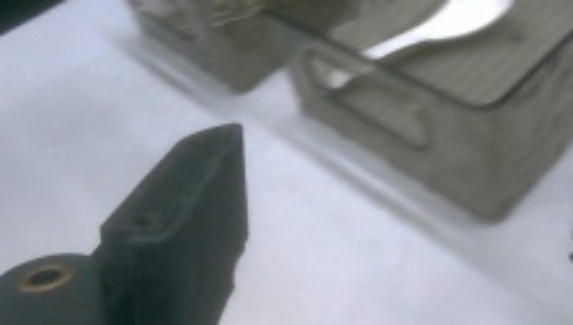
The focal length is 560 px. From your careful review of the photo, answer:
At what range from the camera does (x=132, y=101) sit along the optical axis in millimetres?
408

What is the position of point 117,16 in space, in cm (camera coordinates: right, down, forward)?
(-14.4, -12.7, 49.9)

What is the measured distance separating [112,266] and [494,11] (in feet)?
1.05

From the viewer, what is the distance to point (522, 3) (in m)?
0.36

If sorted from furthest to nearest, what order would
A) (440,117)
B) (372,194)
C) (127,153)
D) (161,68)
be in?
(161,68) → (127,153) → (372,194) → (440,117)

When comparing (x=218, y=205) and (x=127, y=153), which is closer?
(x=218, y=205)

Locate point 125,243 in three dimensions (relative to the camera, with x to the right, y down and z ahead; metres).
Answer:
(-0.018, 0.009, 0.068)

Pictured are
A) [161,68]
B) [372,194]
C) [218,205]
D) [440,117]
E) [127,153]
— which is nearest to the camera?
[218,205]

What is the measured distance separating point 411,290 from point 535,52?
0.575 feet

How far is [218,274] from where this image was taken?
0.08 meters

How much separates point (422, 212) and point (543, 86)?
8.7 centimetres

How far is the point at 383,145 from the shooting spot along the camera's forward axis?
28.9cm

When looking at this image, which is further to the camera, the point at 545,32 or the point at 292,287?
the point at 545,32

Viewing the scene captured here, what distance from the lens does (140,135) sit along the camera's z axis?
38.0cm

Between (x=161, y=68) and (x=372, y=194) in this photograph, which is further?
(x=161, y=68)

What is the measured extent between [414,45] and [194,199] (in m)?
0.29

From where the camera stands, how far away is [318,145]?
1.071 feet

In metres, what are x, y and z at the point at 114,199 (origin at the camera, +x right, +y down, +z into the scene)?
(-0.098, 0.021, 0.345)

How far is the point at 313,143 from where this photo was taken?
330 millimetres

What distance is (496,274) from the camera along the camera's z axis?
0.789 feet

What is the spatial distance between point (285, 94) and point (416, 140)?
12.5 cm

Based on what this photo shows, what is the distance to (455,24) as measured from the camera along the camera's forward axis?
0.34 metres

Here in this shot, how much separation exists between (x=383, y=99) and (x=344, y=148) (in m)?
0.06
